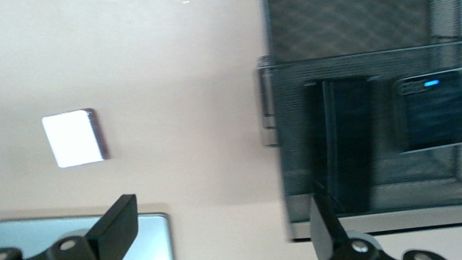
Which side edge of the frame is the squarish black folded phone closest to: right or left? right
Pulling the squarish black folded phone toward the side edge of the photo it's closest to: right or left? right
